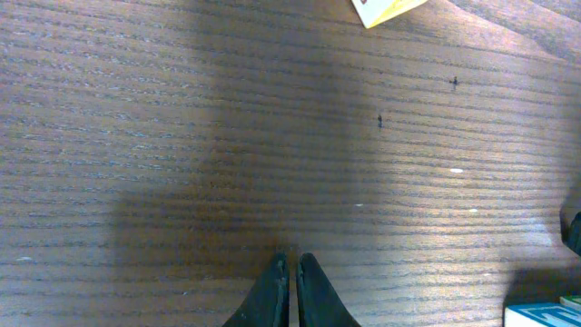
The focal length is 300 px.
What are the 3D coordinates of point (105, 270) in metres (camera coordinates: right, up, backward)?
(-0.055, -0.031, -0.085)

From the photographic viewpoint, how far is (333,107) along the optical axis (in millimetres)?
105

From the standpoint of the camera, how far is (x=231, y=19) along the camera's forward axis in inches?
3.81

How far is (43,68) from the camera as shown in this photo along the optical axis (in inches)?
3.28

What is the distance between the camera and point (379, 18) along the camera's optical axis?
0.341 ft

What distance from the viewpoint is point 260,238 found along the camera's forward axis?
3.81 inches

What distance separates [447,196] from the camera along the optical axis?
0.115 meters

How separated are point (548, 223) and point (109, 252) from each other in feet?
0.561

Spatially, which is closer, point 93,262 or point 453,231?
point 93,262

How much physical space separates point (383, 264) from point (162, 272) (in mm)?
75

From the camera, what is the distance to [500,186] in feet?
0.400

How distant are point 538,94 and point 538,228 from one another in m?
0.059

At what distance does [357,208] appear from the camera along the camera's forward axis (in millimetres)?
106

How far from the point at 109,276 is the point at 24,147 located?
0.043 meters

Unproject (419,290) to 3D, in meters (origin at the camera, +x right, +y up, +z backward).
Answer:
(0.048, -0.048, -0.111)

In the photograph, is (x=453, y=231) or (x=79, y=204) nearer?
(x=79, y=204)
